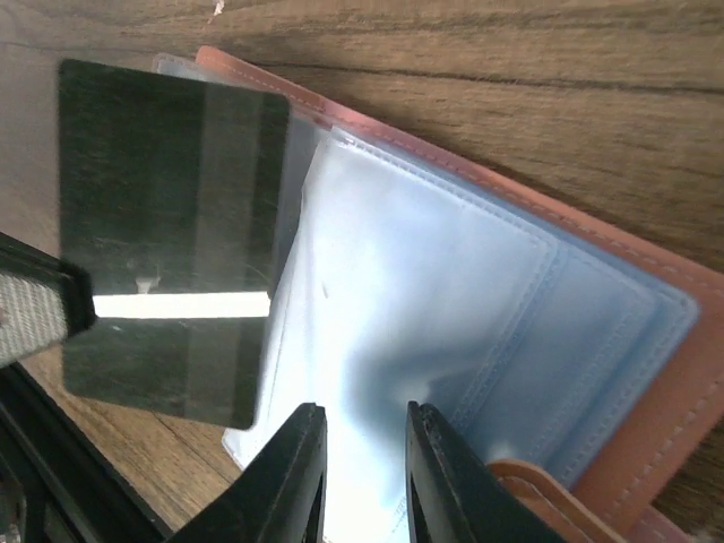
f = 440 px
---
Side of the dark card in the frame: left.
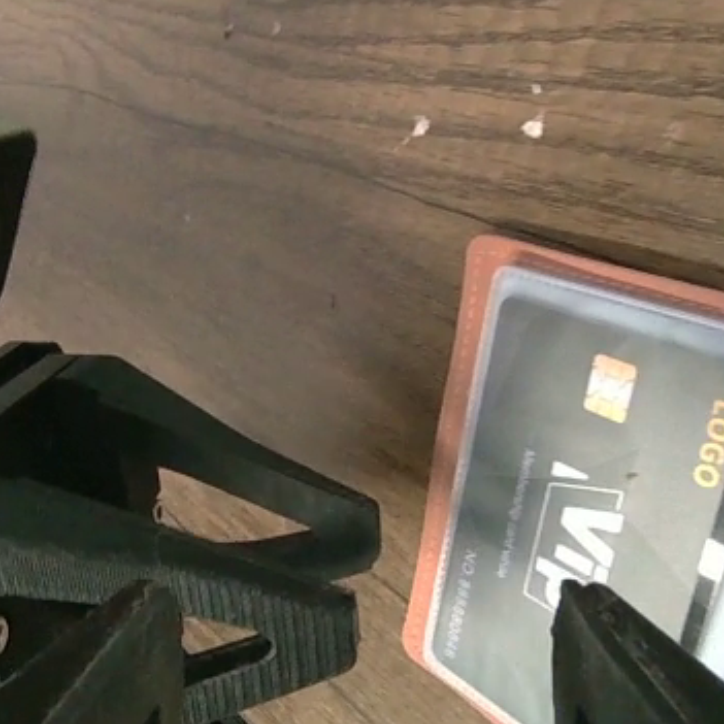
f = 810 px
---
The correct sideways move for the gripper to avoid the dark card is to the left.
